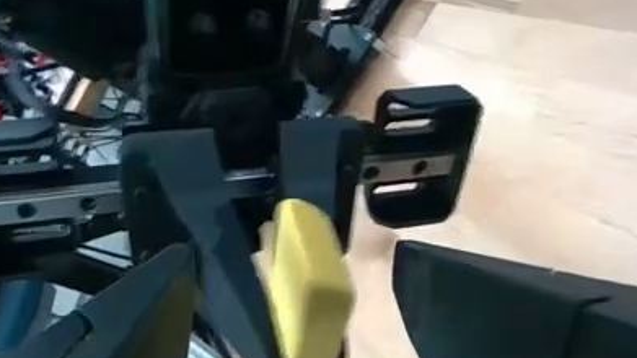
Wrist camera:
which is deeper pixel (137, 157) or pixel (517, 220) Answer: The farther one is pixel (517, 220).
which is deeper pixel (150, 327) or pixel (426, 293) Answer: The farther one is pixel (426, 293).
which is deeper pixel (427, 259) or pixel (391, 213) Answer: The farther one is pixel (391, 213).
What's the range from the camera to pixel (289, 352)? Answer: Roughly 110 millimeters from the viewpoint.
